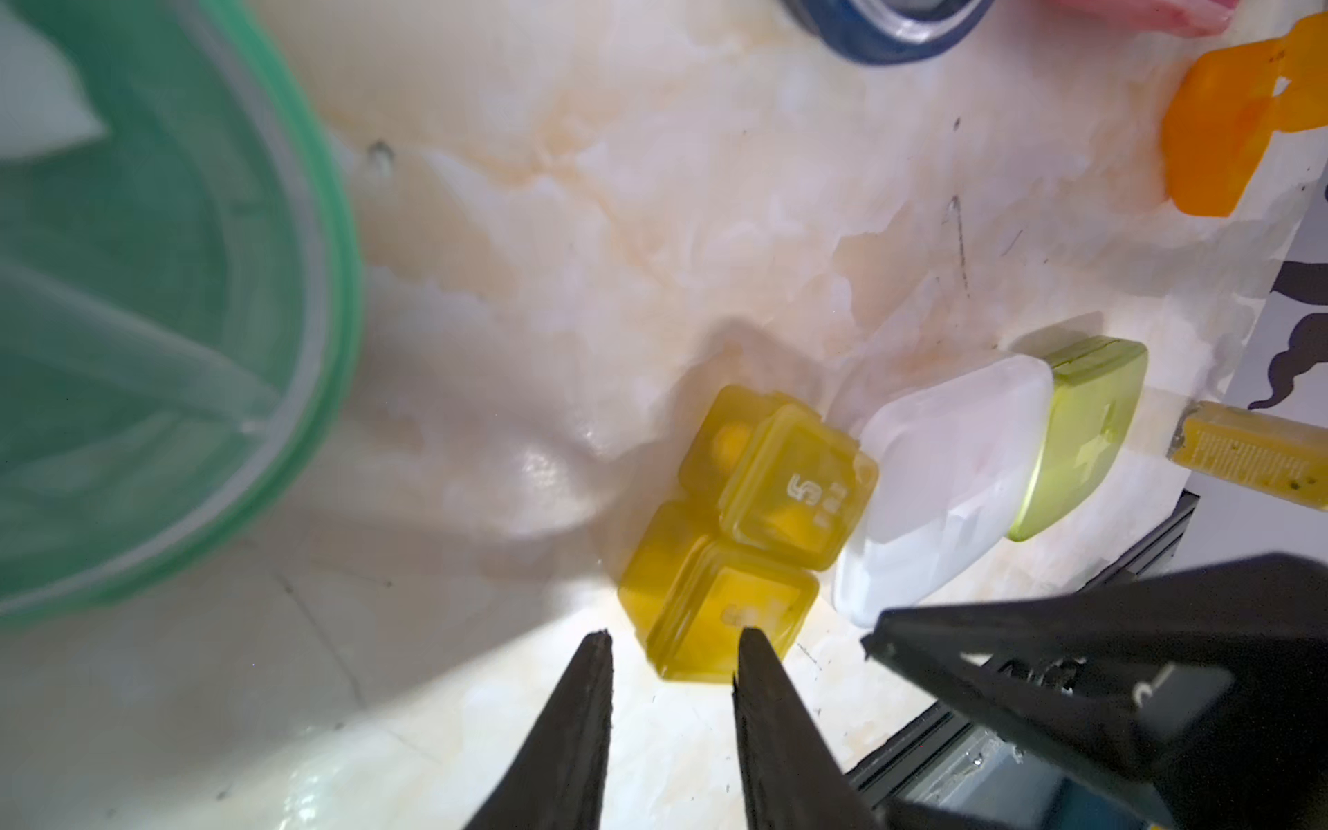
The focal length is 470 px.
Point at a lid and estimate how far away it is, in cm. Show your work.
Position in the image: (1100, 370)
Edge pixels: (1063, 516), (1102, 336)
Size in pixels = √((1102 − 1063)² + (516 − 336)²) = 184 px
Real size ≈ 7.6 cm
Distance from the camera = focal length × real size / size in pixels = 470 × 7.6 / 184 = 19.4 cm
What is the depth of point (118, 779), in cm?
7.0
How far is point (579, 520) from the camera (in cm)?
9.9
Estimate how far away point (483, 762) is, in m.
0.105
